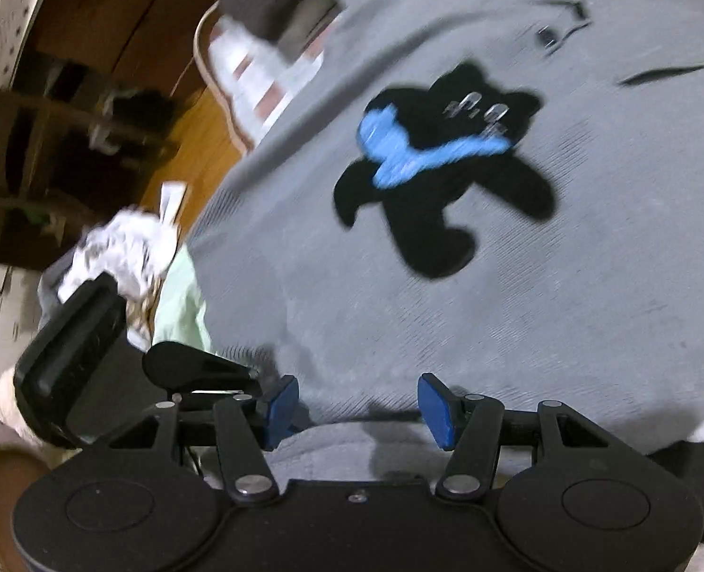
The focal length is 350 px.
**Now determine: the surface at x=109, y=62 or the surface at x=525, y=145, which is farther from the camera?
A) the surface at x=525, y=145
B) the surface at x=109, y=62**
B

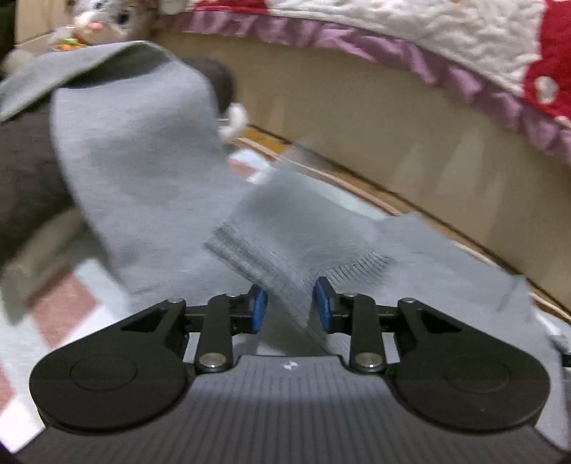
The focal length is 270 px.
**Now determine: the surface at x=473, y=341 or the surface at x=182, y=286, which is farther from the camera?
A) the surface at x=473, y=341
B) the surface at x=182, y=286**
B

